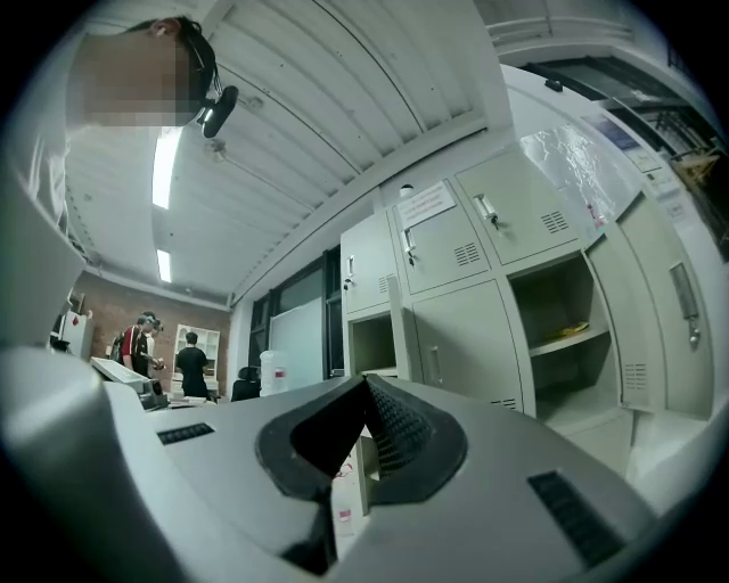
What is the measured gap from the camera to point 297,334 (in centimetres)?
230.8

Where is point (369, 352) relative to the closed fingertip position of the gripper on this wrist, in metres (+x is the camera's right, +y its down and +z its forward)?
(0.029, 0.228, 0.665)

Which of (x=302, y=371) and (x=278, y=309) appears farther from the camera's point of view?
(x=278, y=309)

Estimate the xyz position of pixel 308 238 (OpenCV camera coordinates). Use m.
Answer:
(-0.716, -0.673, 2.064)

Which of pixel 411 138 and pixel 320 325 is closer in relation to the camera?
pixel 411 138

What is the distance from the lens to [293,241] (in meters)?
2.21

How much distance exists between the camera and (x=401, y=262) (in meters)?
0.63

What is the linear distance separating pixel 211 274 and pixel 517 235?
14.423ft

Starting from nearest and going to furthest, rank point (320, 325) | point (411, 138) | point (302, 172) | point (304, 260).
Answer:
point (411, 138) < point (302, 172) < point (320, 325) < point (304, 260)

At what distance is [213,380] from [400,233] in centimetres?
482.9

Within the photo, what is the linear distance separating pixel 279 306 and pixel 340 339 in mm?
1757

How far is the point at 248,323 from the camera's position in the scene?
337.8cm

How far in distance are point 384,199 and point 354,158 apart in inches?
20.97

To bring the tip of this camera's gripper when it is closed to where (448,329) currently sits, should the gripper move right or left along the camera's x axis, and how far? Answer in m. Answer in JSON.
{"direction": "right", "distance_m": 0.249}

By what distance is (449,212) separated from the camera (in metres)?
0.55

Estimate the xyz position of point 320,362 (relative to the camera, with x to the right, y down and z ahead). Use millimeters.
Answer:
(-511, 823, 1879)

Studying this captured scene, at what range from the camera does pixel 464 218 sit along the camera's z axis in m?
0.51

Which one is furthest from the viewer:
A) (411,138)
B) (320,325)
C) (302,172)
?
(320,325)

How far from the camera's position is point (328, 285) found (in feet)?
6.76

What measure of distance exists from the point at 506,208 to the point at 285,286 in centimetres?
314.7

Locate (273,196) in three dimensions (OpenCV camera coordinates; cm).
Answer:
(-103.0, -108.4, 167.5)

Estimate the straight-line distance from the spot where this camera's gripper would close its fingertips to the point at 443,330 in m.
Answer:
0.44

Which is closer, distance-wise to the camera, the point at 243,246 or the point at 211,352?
the point at 243,246

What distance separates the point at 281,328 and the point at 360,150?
2687mm

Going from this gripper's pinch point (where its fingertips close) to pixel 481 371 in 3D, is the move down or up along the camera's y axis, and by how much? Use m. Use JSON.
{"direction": "down", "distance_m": 0.158}

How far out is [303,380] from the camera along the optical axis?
2009 millimetres

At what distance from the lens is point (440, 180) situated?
23.75 inches
